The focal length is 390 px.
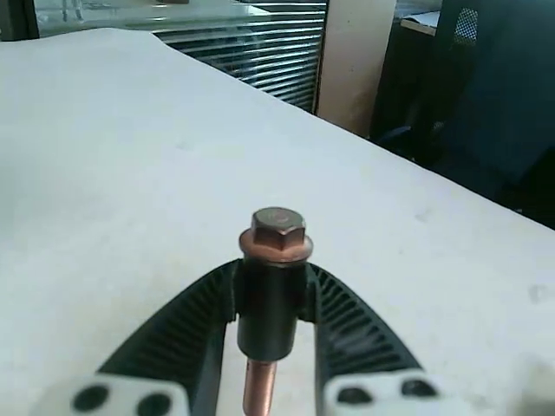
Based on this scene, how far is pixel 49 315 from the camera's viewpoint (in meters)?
0.23

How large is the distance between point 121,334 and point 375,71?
159.6 cm

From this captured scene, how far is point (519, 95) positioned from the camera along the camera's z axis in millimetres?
469

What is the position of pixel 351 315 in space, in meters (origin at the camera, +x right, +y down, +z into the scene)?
(0.017, 0.028, 0.102)

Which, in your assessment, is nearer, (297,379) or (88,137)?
(297,379)

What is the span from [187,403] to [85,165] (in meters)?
0.34

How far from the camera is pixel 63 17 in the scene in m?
0.74

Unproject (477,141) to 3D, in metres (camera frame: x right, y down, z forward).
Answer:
(0.256, -0.089, 0.524)

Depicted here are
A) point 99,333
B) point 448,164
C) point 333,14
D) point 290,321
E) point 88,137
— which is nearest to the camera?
point 290,321

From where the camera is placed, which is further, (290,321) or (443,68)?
(443,68)

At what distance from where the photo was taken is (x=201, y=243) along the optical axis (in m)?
0.30

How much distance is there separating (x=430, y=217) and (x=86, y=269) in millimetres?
314

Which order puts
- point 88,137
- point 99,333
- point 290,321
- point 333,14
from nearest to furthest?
point 290,321, point 99,333, point 88,137, point 333,14

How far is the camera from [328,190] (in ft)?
1.32

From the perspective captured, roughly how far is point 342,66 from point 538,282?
1.22 meters

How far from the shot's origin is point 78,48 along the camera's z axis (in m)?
0.61

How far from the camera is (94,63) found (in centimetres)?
56.9

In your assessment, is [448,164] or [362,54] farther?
[362,54]

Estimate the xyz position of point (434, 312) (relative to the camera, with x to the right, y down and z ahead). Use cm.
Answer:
(11.0, 7.7, 29.0)

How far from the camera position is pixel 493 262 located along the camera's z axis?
35.6cm

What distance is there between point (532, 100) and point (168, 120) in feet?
1.42

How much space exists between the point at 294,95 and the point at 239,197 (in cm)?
102.7

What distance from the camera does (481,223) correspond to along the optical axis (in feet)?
1.34
